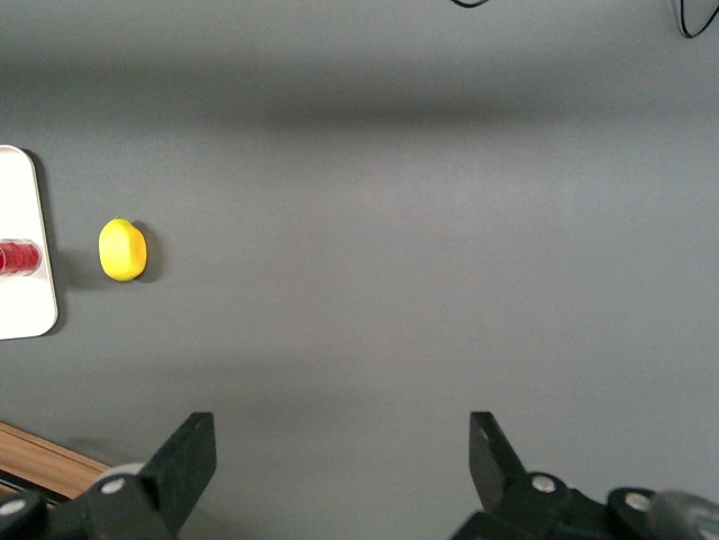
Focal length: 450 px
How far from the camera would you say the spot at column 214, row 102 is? 55.6 centimeters
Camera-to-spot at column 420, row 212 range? 57.4 centimeters
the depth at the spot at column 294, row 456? 61.8 centimeters
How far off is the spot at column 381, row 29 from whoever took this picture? 54.6 centimeters
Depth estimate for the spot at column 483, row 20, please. 54.6 centimeters
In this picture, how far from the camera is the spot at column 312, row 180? 56.8 centimeters
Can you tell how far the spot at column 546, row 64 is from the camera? 55.4 centimeters
